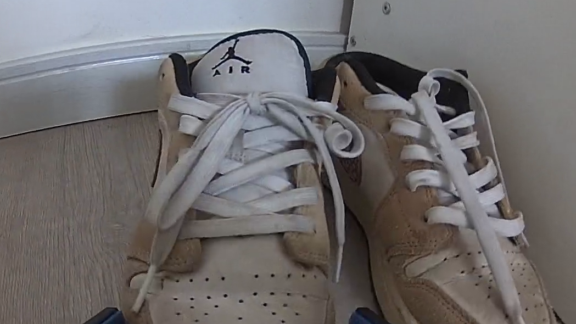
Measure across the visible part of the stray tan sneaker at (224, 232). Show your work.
Physical span ≈ 7.1 cm
Opposite edges: (141, 221), (329, 246)
Span in pixels = √((329 - 141)² + (246 - 221)²) = 190 px
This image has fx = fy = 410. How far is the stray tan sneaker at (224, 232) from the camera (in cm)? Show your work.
Depth = focal length × physical span / span in pixels = 410 × 7.1 / 190 = 15.3 cm
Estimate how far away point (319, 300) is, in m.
0.145
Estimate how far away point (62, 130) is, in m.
0.268
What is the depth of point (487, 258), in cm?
15.9
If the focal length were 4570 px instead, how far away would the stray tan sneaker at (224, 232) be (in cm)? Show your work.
Depth = focal length × physical span / span in pixels = 4570 × 7.1 / 190 = 170.8 cm
